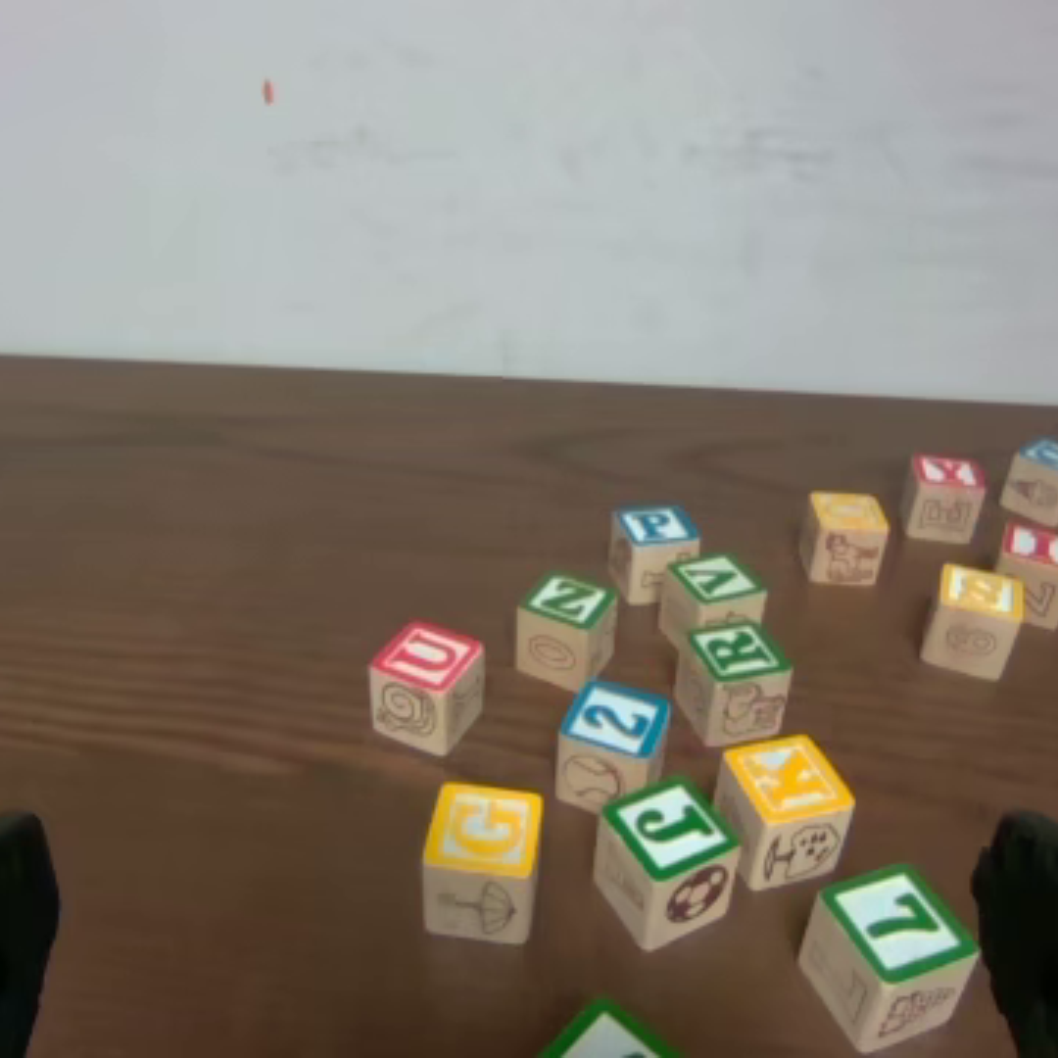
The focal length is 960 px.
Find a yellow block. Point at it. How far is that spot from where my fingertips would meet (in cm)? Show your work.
Where the fingertips would meet: pixel (500, 868), depth ≈ 9.5 cm
Yellow block: pixel (486, 821), depth ≈ 26.8 cm
Ahead = object depth - fingertip depth = 26.8 - 9.5 = 17.3 cm
Right of the fingertips ≈ -0.6 cm
Down from the fingertips ≈ 4.8 cm
Total distance = √(ahead² + right² + down²) = √(17.3² + (-0.6)² + 4.8²) = 18.0 cm
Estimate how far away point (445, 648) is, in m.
0.334
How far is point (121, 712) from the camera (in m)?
0.347
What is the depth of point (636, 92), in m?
0.526
